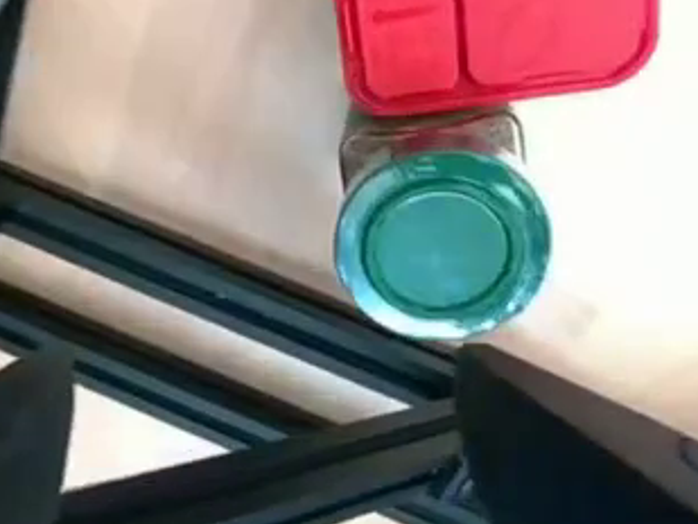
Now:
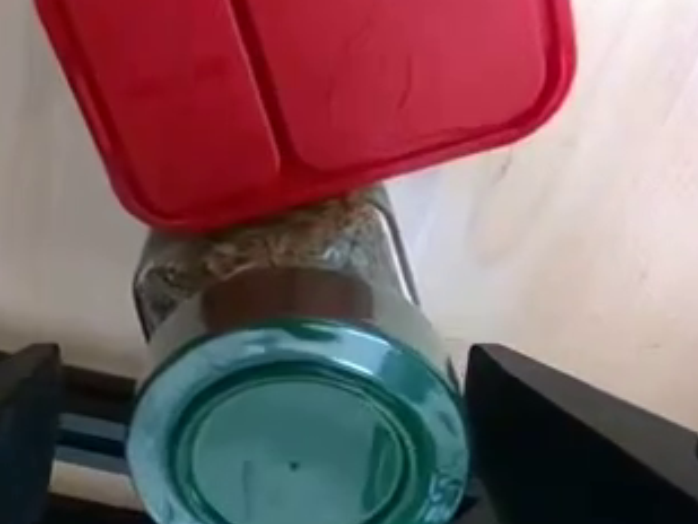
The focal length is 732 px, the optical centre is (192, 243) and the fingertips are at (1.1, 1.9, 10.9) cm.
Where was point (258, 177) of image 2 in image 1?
[441, 84]
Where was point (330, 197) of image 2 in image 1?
[483, 107]
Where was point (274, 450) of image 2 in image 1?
[427, 242]
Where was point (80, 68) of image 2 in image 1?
[348, 0]
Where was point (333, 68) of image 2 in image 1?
[505, 22]
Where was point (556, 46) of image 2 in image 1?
[647, 31]
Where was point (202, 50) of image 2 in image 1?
out of view
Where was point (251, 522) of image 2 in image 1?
[408, 292]
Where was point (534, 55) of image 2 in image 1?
[632, 32]
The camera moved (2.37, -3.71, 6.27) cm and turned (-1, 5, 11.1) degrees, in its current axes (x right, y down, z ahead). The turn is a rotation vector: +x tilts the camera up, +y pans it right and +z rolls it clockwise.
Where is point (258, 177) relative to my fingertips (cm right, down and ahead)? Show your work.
Same point in image 1: (441, 84)
Lens distortion: small
With the camera's turn undone = (441, 84) rotated by (1, -5, -11.1) degrees = (338, 36)
Parallax in y = 36 - 177 = -141 px
Pixels from centre = 36 - 243 = -207 px
Depth = (focal length * move down - pixels from centre * move ahead) / parallax = (732 * (-3.71) - (-207) * 6.27) / (-141) = (-2715.72 - (-1297.89)) / (-141) = -1417.83 / (-141) = 10.1 cm
Right of the camera = (x - centre x) * depth / focal length = (258 - 192) * 10.1 / 732 = 0.9 cm
Down from the camera = (y - centre y) * depth / focal length = (177 - 243) * 10.1 / 732 = -0.9 cm
Offset = (right, down, depth) - fingertips = (0.9, -0.9, 10.1) - (1.1, 1.9, 10.9) = (-0.2, -2.8, -0.8) cm
Would closing now pinch that exact spot? no
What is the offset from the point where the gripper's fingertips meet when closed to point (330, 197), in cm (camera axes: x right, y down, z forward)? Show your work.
Same point in image 1: (483, 107)
Lens distortion: small
With the camera's turn undone = (483, 107) rotated by (1, -5, -11.1) degrees = (381, 52)
Parallax in y = 52 - 197 = -145 px
Pixels from centre = 52 - 243 = -191 px
Depth = (focal length * move down - pixels from centre * move ahead) / parallax = (732 * (-3.71) - (-191) * 6.27) / (-145) = (-2715.72 - (-1197.57)) / (-145) = -1518.15 / (-145) = 10.5 cm
Right of the camera = (x - centre x) * depth / focal length = (330 - 192) * 10.5 / 732 = 2.0 cm
Down from the camera = (y - centre y) * depth / focal length = (197 - 243) * 10.5 / 732 = -0.7 cm
Offset = (right, down, depth) - fingertips = (2.0, -0.7, 10.5) - (1.1, 1.9, 10.9) = (0.9, -2.6, -0.4) cm
Would closing now pinch that exact spot? no
